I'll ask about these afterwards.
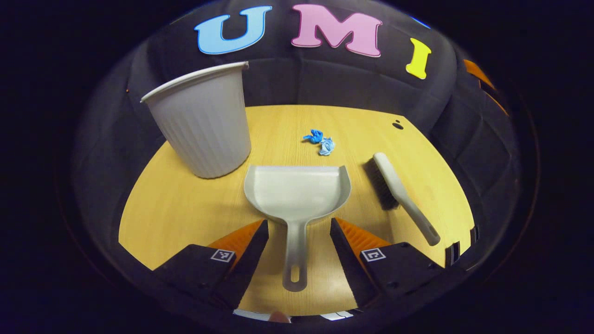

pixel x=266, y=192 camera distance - 27.5 cm
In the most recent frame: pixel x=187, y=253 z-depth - 6.5 cm
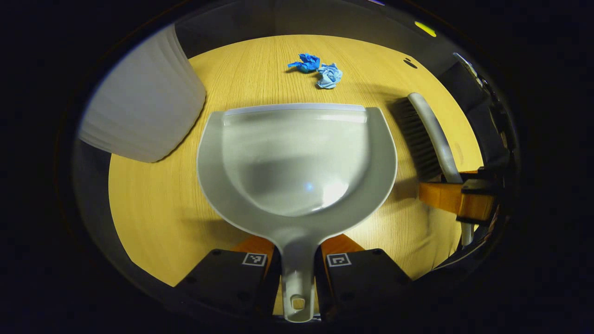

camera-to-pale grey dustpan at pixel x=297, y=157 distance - 15.7 cm
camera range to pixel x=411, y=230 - 14.7 cm
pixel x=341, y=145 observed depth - 15.8 cm
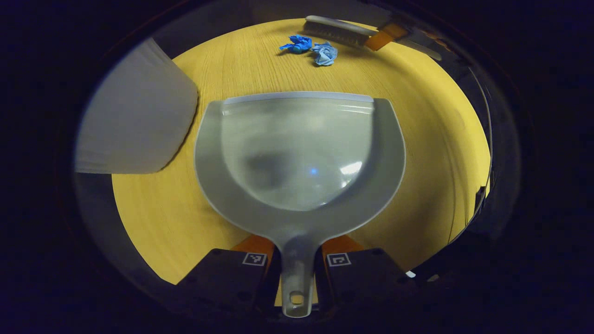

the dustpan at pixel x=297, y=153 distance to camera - 14.7 cm
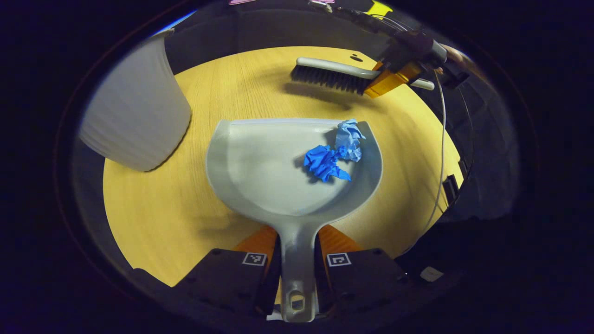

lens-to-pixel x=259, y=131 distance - 17.5 cm
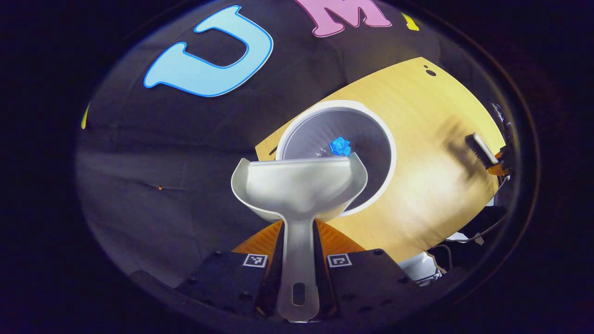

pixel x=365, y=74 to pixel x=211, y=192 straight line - 90.6 cm
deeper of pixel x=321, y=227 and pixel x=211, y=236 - pixel x=211, y=236
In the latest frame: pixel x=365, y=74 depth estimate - 47.3 cm
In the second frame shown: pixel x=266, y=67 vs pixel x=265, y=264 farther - pixel x=266, y=67
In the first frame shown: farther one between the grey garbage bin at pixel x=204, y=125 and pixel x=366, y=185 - pixel x=366, y=185
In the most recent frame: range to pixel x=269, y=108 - 51.1 cm
